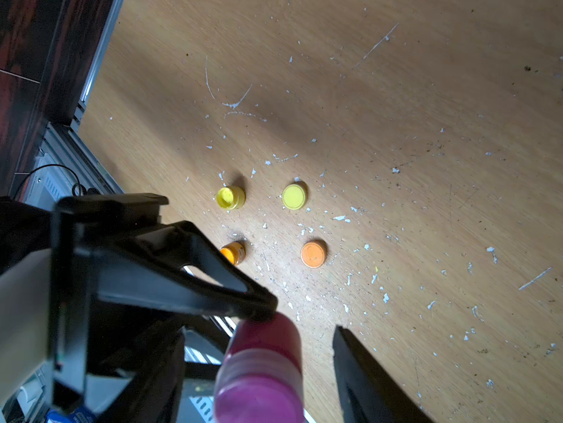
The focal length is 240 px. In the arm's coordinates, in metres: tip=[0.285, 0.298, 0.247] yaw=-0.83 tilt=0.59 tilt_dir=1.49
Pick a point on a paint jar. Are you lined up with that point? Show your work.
Paint jar: pixel (259, 379)
Going straight down, the gripper lands at: (254, 343)
Gap right in the picture ≈ 0.007 m
Gap up in the picture ≈ -0.005 m
Picture right, in the arm's axes = (cos(yaw), sin(yaw)) = (cos(-0.83), sin(-0.83)) = (0.675, -0.738)
Picture up, in the arm's axes = (-sin(yaw), cos(yaw)) = (0.738, 0.675)
Move = gap right × picture right + gap up × picture up = 0.007 × (0.675, -0.738) + (-0.005) × (0.738, 0.675) = (0.001, -0.009) m
New position = tip + move = (0.285, 0.298) + (0.001, -0.009) = (0.286, 0.289) m
Length of the move = √(0.001² + (-0.009)²) = 0.009 m
Lined up (within 0.02 m)? 0.009 < 0.02, so yes
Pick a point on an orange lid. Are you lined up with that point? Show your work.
Orange lid: pixel (314, 255)
Going straight down, the gripper lands at: (254, 343)
Gap right in the picture ≈ -0.018 m (as if seen from straight overhead; perspective puts the point's pixel right of the landing spot)
Gap up in the picture ≈ -0.016 m (as if seen from straight overhead; perspective puts the point's pixel above the landing spot)
Picture right, in the arm's axes = (cos(yaw), sin(yaw)) = (cos(-0.83), sin(-0.83)) = (0.675, -0.738)
Picture up, in the arm's axes = (-sin(yaw), cos(yaw)) = (0.738, 0.675)
Move = gap right × picture right + gap up × picture up = -0.018 × (0.675, -0.738) + (-0.016) × (0.738, 0.675) = (-0.024, 0.002) m
New position = tip + move = (0.285, 0.298) + (-0.024, 0.002) = (0.261, 0.300) m
Length of the move = √((-0.024)² + 0.002²) = 0.024 m
Lined up (within 0.02 m)? 0.024 ≥ 0.02, so no
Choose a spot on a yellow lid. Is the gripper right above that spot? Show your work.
Yellow lid: pixel (295, 192)
Going straight down, the gripper lands at: (254, 343)
Gap right in the picture ≈ -0.044 m (as if seen from straight overhead; perspective puts the point's pixel right of the landing spot)
Gap up in the picture ≈ 0.060 m
Picture right, in the arm's axes = (cos(yaw), sin(yaw)) = (cos(-0.83), sin(-0.83)) = (0.675, -0.738)
Picture up, in the arm's axes = (-sin(yaw), cos(yaw)) = (0.738, 0.675)
Move = gap right × picture right + gap up × picture up = -0.044 × (0.675, -0.738) + 0.060 × (0.738, 0.675) = (0.015, 0.073) m
New position = tip + move = (0.285, 0.298) + (0.015, 0.073) = (0.300, 0.371) m
Length of the move = √(0.015² + 0.073²) = 0.075 m
Lined up (within 0.02 m)? 0.075 ≥ 0.02, so no
